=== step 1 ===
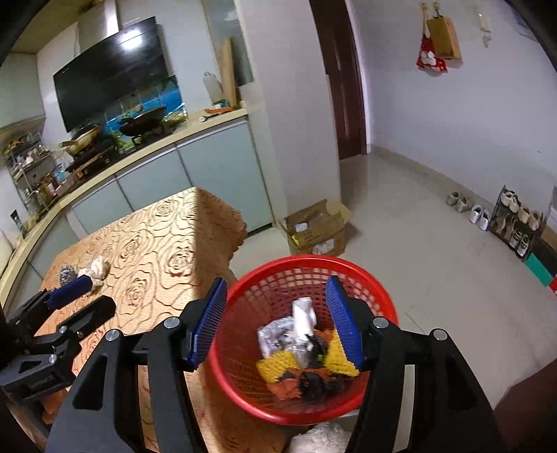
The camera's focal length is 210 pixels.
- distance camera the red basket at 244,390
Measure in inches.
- Maybe 6.8 inches.
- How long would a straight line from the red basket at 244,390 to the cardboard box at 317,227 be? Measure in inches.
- About 33.4 inches.
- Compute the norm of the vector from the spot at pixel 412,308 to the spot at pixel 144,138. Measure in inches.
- I get 66.3 inches.
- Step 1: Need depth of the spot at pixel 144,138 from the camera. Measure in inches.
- Its depth is about 40.4 inches.
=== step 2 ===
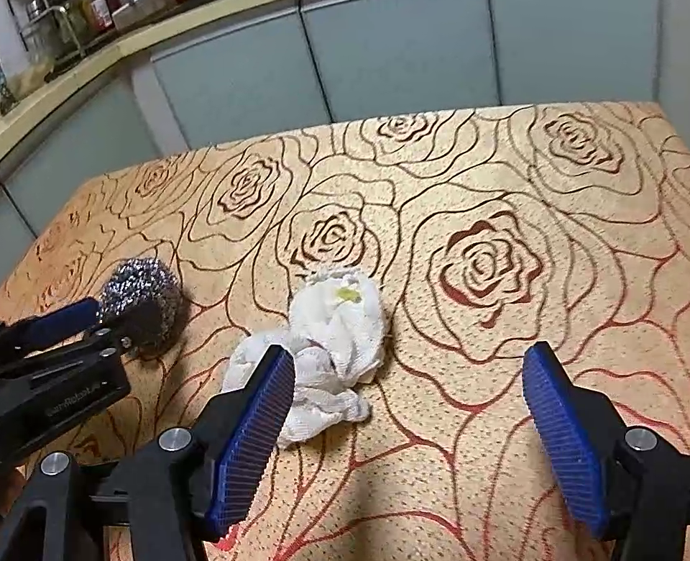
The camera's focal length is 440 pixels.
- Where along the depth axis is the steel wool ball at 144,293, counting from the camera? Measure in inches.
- Maybe 9.0 inches.
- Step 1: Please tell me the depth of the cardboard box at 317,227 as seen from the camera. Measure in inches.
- It's roughly 38.3 inches from the lens.
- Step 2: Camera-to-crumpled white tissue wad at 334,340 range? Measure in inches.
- 7.4 inches.
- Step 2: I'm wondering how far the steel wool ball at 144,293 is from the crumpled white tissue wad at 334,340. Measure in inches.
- About 4.6 inches, straight-line.
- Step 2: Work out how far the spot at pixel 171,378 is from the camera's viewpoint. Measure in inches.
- It's roughly 9.1 inches from the lens.
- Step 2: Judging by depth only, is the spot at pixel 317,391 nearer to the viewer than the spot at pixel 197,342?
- yes
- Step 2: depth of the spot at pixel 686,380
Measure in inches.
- 5.6 inches.
